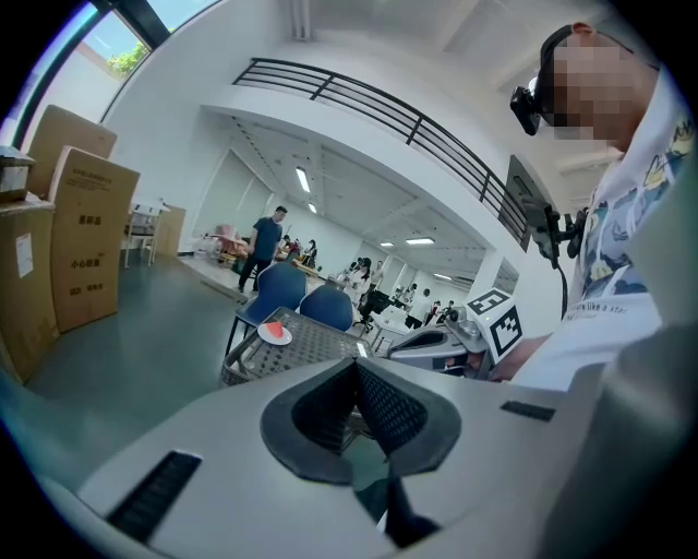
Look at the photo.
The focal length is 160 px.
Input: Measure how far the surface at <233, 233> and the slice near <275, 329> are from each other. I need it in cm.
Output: About 366.6 centimetres.
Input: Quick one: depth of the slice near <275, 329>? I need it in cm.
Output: About 67.1 centimetres.
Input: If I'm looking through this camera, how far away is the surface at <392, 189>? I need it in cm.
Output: About 272.3 centimetres.
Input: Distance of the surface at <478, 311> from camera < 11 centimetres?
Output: No.
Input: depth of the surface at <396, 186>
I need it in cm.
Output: About 255.4 centimetres.
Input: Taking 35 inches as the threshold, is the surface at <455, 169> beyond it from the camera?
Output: Yes.
